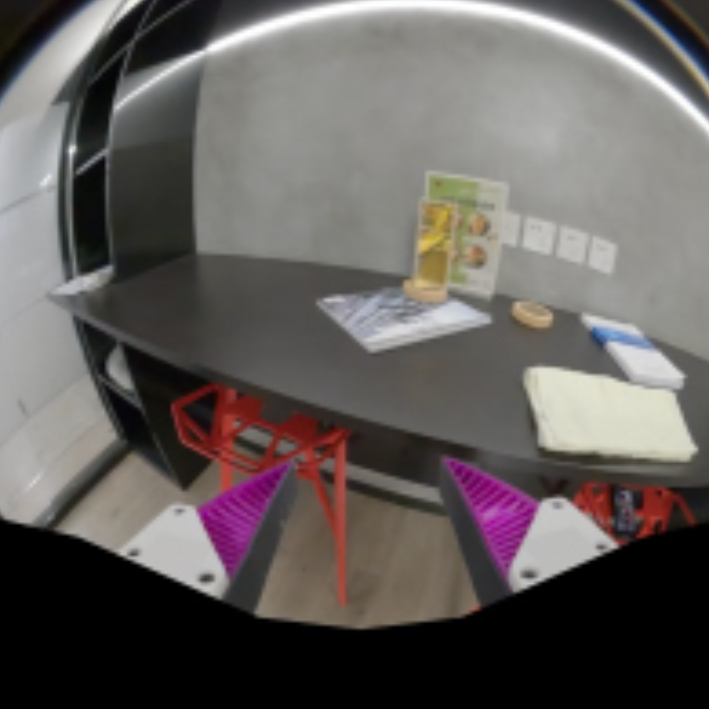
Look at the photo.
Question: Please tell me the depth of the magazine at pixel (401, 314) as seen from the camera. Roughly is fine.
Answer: 25 in, roughly.

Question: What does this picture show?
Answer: It shows a fisheye view of a dark counter against a grey wall, with printed items and a folded cloth on it, red seats nearby and a gripper in the foreground.

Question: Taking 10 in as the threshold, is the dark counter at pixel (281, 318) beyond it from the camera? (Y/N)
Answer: Y

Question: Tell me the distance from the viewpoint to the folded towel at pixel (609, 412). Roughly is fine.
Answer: It's roughly 14 in from the lens.

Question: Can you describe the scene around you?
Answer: A dark counter runs along a grey wall lit by a bright strip of light, with printed material, a pale folded cloth and a round wooden-coloured item on top. Red seats with open frames are tucked by the counter, above a light wood-look floor. My two gripper fingers, with purple ribbed parts, reach in from the bottom of the view.

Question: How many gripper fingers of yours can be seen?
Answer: Two gripper fingers can be seen.

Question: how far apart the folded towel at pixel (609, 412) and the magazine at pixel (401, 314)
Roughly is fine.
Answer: Close to 17 in.

